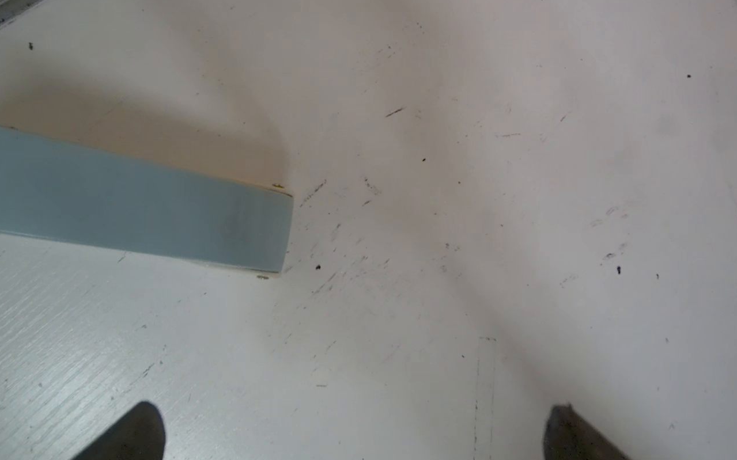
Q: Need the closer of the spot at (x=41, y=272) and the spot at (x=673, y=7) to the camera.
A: The spot at (x=41, y=272)
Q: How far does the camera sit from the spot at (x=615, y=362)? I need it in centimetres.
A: 28.3 cm
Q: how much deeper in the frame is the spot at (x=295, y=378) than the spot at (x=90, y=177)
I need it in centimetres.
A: 7.8 cm
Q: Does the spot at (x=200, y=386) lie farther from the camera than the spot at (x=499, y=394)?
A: Nope
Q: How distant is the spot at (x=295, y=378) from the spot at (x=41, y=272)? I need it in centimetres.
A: 13.0 cm
